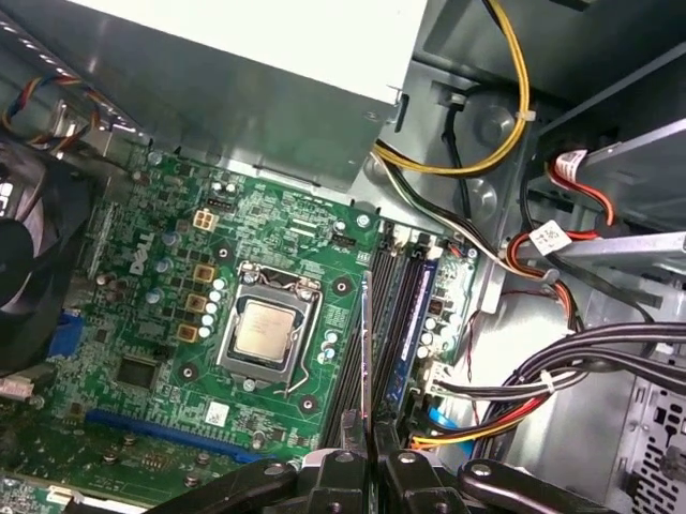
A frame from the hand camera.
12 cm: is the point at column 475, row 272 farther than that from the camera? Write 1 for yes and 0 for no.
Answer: 1
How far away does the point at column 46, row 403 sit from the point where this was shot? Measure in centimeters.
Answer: Around 24.7 cm.
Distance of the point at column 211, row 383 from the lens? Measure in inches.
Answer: I'd estimate 10.1 in.
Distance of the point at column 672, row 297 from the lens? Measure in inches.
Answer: The depth is 9.4 in.
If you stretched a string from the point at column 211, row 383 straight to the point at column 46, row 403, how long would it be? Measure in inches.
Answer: They're about 3.8 in apart.
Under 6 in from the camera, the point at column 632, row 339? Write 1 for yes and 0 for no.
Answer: 0
